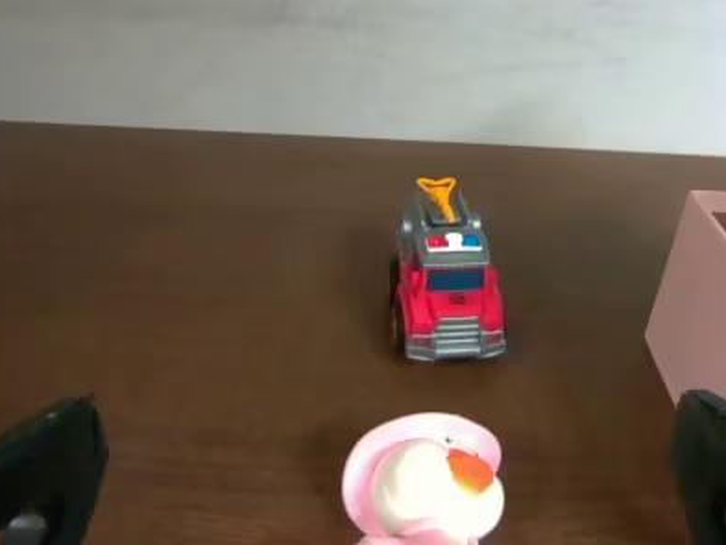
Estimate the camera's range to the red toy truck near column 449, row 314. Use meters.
The distance from the camera to the red toy truck near column 449, row 314 is 0.334 m.
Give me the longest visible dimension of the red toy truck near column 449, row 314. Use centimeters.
Lengthwise, the red toy truck near column 449, row 314 comes in at around 11.3 cm.
